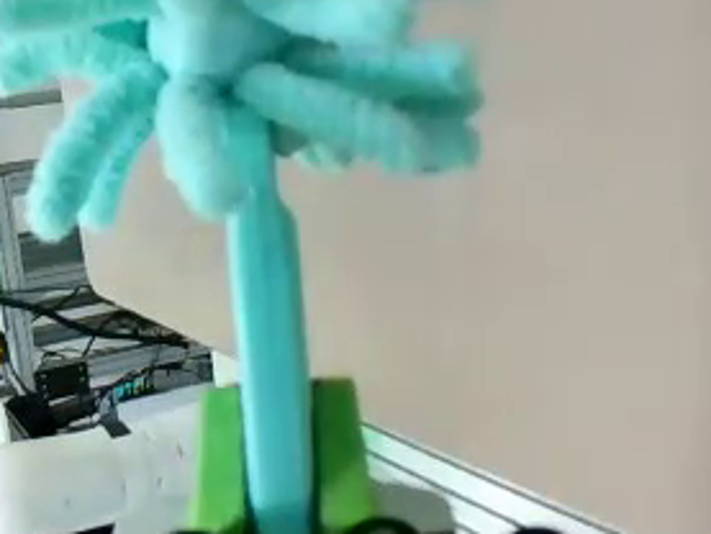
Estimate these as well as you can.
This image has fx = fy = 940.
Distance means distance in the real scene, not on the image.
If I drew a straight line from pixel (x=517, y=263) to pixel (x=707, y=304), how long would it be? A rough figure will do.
Best guess: 12 cm.
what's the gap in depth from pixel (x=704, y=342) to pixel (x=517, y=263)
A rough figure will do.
9 cm.
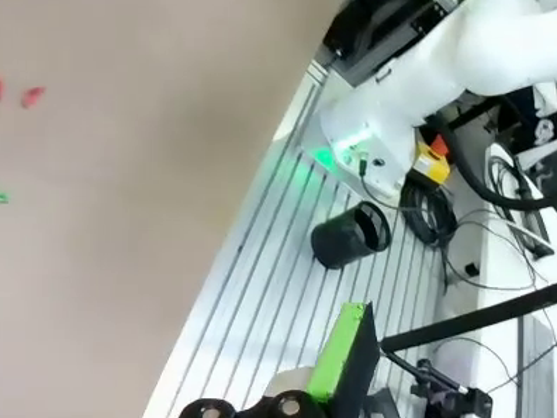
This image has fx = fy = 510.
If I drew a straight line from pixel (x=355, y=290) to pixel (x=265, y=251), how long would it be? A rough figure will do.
Best guess: 18 cm.
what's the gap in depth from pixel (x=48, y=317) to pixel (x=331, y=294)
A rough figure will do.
32 cm.
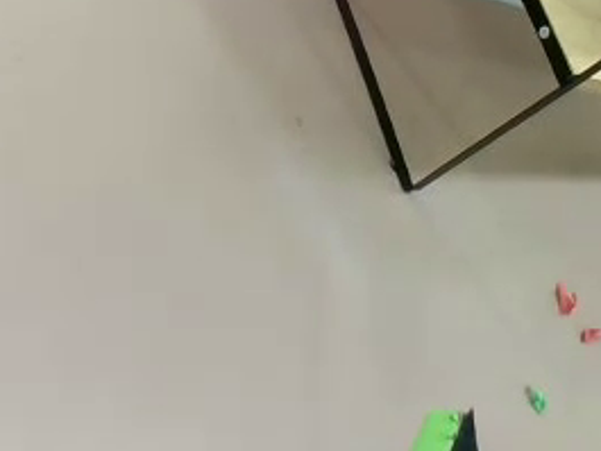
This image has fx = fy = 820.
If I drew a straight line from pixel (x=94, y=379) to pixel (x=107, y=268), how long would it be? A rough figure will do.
Best guess: 8 cm.
